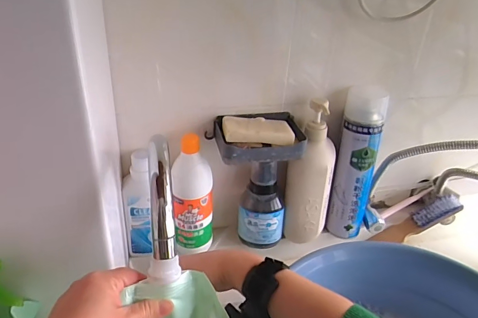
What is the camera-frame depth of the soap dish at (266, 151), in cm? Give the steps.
Edge pixels: (206, 138), (303, 133)
Physical size across the line of sight ~ 15.2 cm
Apparent size = sqrt((303 - 206)**2 + (138 - 133)**2) = 97 px
Focal length ~ 370 px
Distance = focal length * physical size / apparent size = 370 * 15.2 / 97 = 58.0 cm
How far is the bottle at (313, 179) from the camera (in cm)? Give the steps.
Edge pixels: (323, 99), (298, 243)
Physical size across the line of sight ~ 24.6 cm
Apparent size = sqrt((323 - 298)**2 + (243 - 99)**2) = 146 px
Distance = focal length * physical size / apparent size = 370 * 24.6 / 146 = 62.3 cm
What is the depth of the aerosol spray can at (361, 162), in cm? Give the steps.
Edge pixels: (371, 86), (341, 238)
Physical size across the line of sight ~ 26.7 cm
Apparent size = sqrt((371 - 341)**2 + (238 - 86)**2) = 155 px
Distance = focal length * physical size / apparent size = 370 * 26.7 / 155 = 63.7 cm
